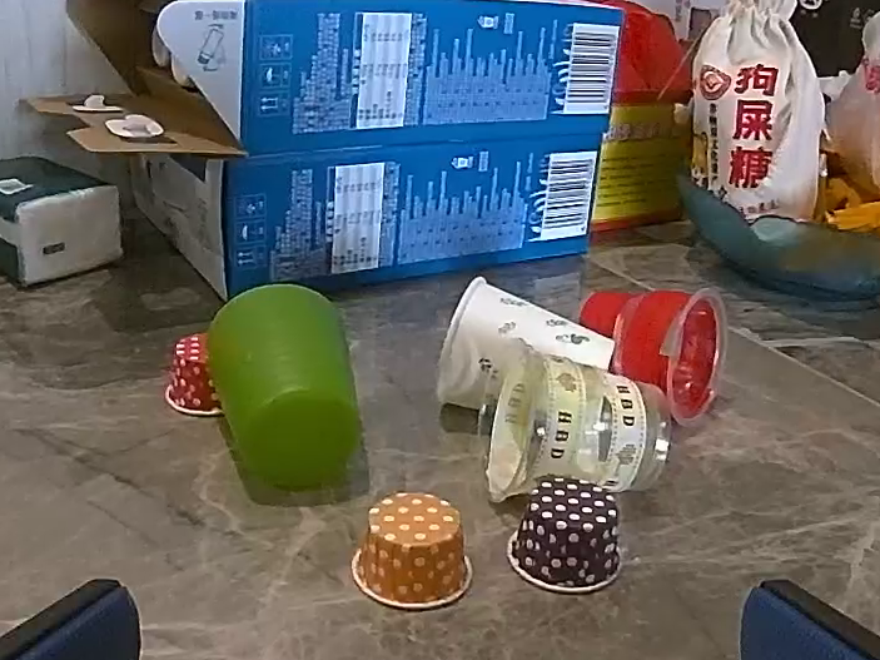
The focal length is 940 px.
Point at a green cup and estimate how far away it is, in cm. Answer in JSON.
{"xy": [282, 376], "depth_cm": 41.1}
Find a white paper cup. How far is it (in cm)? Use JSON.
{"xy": [490, 331], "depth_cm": 46.5}
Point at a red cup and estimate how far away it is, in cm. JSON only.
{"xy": [664, 331], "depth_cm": 47.3}
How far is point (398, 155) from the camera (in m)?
0.620
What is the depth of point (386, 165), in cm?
62.0
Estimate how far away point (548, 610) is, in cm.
36.3
